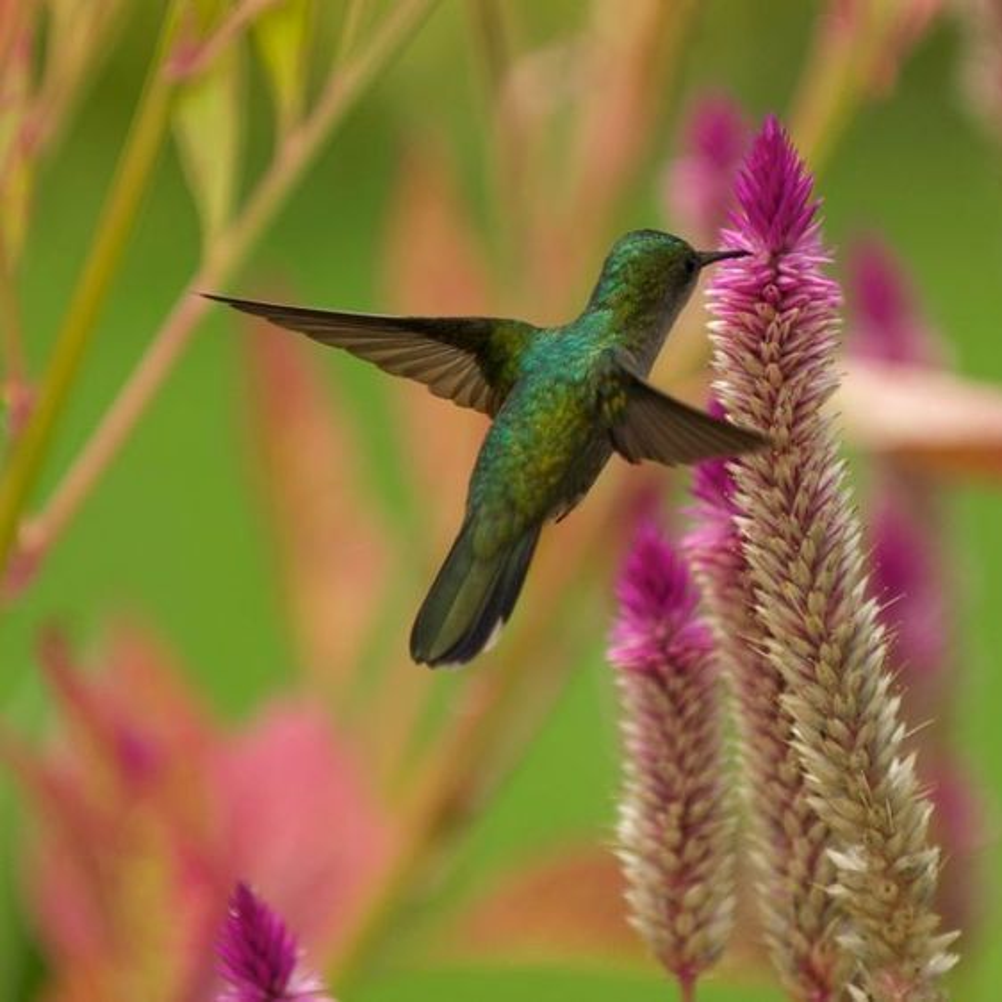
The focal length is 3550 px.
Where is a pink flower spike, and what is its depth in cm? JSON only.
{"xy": [815, 574], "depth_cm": 51.1}
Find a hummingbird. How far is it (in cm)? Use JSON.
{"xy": [537, 418], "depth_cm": 60.3}
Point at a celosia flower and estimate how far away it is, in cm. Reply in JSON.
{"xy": [917, 576], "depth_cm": 72.5}
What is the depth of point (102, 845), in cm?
77.2
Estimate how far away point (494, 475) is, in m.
0.61
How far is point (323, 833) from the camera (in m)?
0.83
